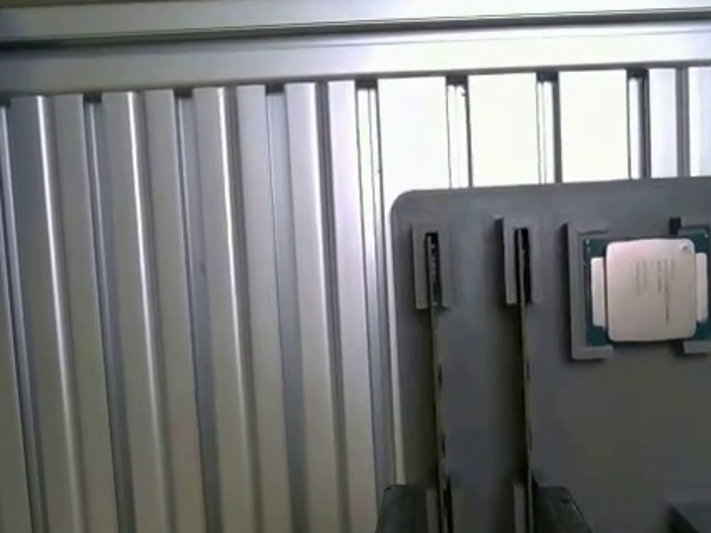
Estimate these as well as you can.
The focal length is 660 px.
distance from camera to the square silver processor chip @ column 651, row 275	27.0 cm
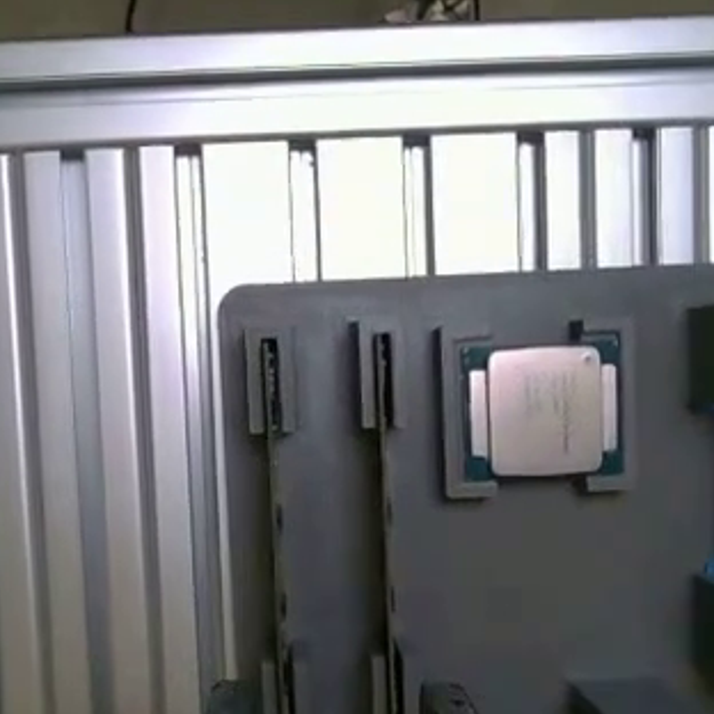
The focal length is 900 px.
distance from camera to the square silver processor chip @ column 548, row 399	29.6 cm
